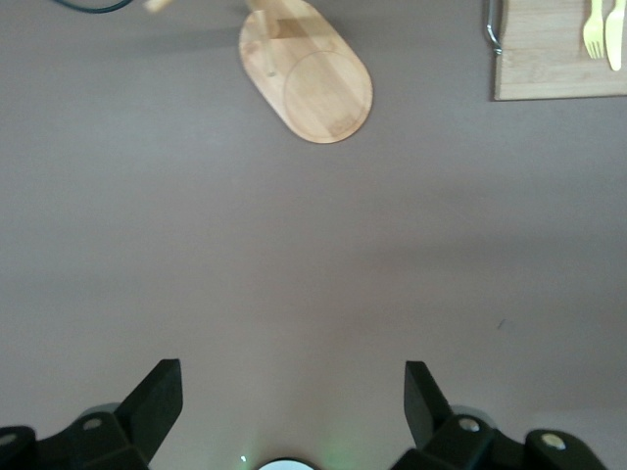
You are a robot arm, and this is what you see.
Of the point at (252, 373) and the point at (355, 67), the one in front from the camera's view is the point at (355, 67).
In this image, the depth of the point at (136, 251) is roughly 0.61 m.
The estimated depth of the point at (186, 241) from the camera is 0.61 m.
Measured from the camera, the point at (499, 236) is 0.60 m away.
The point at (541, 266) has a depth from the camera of 0.61 m.
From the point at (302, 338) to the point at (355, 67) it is 0.43 m.
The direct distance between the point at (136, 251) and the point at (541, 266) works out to 0.66 m.
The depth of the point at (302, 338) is 0.64 m.
